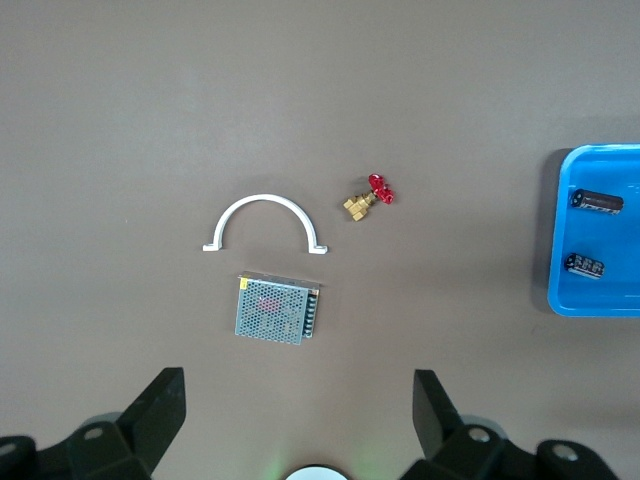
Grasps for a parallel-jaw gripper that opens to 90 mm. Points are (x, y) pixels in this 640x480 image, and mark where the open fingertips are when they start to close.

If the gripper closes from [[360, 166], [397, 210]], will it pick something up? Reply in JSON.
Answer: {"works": true}

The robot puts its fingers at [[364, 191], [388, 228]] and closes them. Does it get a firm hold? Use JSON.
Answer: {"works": false, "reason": "slips"}

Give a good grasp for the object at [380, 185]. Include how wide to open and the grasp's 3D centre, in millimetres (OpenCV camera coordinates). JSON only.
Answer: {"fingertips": [[379, 166], [381, 211]], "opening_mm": 70, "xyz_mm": [88, -85, 598]}

